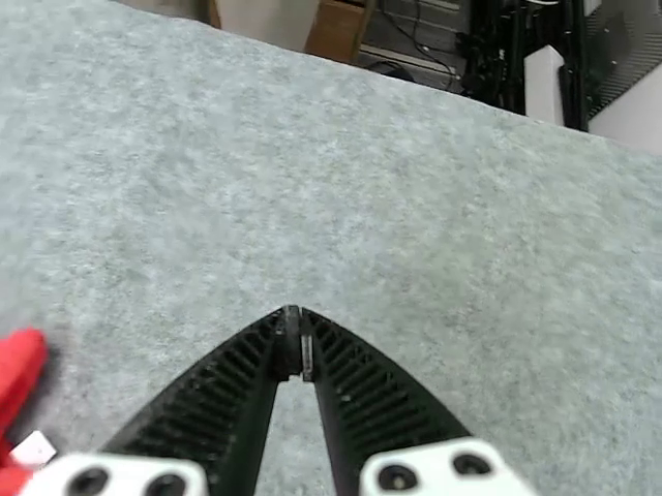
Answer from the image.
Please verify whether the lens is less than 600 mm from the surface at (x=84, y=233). Yep
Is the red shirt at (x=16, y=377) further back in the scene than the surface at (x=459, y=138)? Nope
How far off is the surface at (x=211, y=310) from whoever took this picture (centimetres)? Approximately 26.2 cm
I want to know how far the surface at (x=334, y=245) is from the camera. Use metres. Approximately 0.281 m
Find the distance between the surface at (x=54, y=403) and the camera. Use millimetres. Approximately 244 mm
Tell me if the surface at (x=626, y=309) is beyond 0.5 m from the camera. Nope
